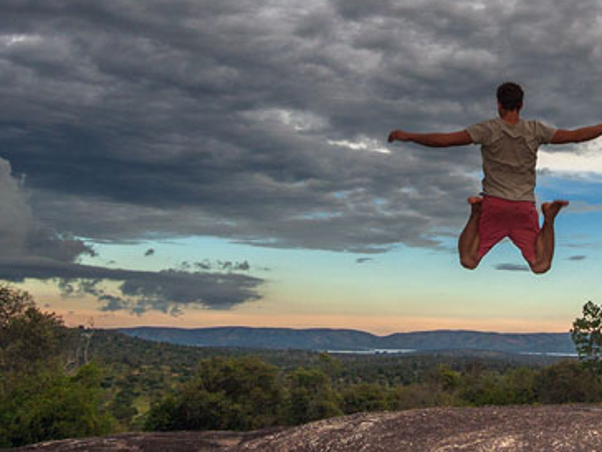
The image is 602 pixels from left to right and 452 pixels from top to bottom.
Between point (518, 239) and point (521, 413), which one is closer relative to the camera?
point (518, 239)

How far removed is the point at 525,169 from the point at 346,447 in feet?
29.3

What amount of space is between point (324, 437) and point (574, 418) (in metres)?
5.82

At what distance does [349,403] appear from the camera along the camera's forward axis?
205 ft

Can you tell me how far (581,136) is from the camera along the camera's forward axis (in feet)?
27.0

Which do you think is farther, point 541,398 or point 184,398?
point 184,398

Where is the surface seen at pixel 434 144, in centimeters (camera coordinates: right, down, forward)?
(147, -89, 806)

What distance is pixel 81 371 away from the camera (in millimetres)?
52801

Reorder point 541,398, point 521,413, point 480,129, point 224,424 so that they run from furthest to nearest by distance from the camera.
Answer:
point 224,424 → point 541,398 → point 521,413 → point 480,129

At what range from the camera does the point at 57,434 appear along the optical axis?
157 ft

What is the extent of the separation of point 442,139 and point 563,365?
42888 mm

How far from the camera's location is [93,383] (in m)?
53.1

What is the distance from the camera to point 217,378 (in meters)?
56.7

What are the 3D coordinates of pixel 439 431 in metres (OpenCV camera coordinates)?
(2.79, 4.08, 14.75)

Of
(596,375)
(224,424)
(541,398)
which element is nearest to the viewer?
(596,375)

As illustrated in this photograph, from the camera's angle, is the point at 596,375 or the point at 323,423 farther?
the point at 596,375

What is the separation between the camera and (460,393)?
60.0 meters

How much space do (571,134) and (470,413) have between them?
9.53m

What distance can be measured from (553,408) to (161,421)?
4365 centimetres

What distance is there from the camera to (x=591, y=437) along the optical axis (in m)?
11.4

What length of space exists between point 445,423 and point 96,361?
44720 mm

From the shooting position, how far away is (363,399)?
206ft

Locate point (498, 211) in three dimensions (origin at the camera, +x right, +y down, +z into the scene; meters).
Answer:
(2.38, -0.18, 8.71)
